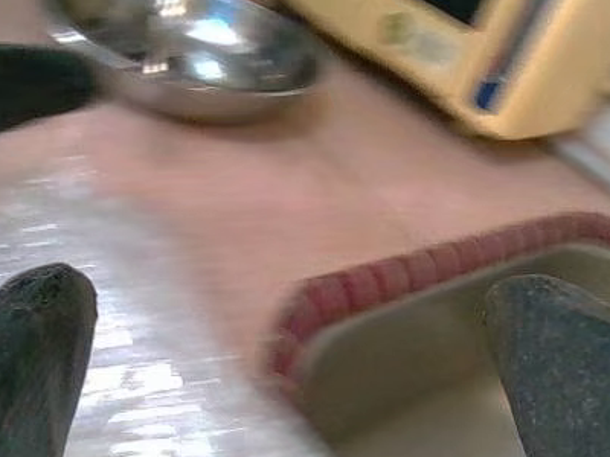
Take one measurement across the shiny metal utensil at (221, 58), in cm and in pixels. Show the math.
Physical size ~ 15.0 cm
Edges: (49, 16), (316, 82)
Size in the image = sqrt((316 - 49)**2 + (82 - 16)**2) = 275 px
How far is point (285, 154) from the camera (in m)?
0.322
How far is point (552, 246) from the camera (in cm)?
34.7
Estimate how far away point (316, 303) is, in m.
0.236
